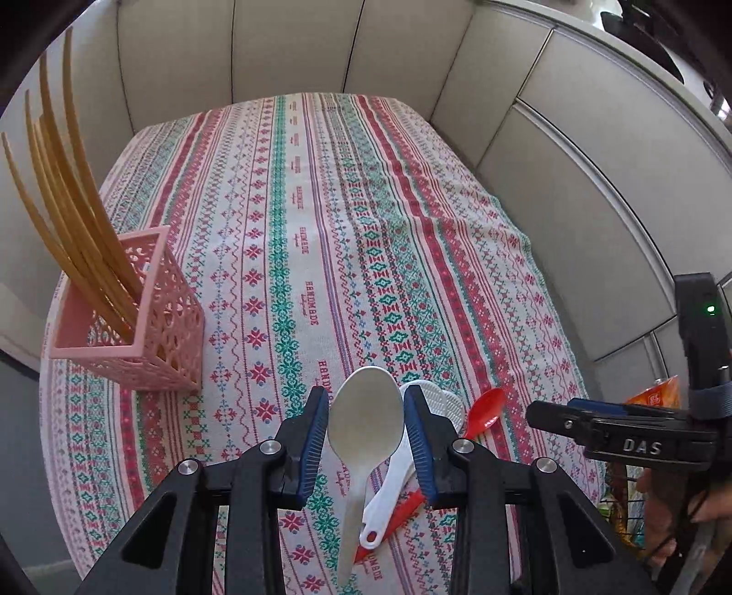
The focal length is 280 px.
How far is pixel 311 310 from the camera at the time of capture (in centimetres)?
23.3

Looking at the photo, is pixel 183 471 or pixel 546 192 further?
pixel 546 192

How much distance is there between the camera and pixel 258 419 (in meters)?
0.19

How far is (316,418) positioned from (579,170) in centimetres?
78.9

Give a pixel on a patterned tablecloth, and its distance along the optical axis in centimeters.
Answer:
(320, 206), 29.3 centimeters

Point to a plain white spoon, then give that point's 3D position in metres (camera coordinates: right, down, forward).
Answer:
(364,426), at (-0.001, 0.048, 0.122)

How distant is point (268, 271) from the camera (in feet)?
0.78

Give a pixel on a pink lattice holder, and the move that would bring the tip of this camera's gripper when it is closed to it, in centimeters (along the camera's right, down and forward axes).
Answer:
[151, 330], offset (-10.8, -3.0, -1.9)

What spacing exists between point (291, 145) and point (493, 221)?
30.6cm

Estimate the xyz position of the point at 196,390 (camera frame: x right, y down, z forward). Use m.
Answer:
(-0.131, 0.053, 0.184)

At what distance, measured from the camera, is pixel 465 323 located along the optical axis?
0.26 meters

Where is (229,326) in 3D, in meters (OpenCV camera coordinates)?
(-0.113, 0.004, 0.211)

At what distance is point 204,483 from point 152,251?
0.14 meters

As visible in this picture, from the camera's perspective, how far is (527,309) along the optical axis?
28.6 cm

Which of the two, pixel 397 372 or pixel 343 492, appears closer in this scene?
pixel 343 492

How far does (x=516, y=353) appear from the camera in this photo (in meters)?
0.26

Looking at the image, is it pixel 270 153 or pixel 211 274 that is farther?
pixel 270 153

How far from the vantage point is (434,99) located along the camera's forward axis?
2.888ft

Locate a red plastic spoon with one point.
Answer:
[485,410]

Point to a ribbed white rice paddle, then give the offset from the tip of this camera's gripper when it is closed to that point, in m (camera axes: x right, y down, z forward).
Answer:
(394,485), offset (0.019, 0.085, 0.049)

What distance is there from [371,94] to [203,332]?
1078 millimetres

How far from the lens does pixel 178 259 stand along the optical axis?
8.77 inches
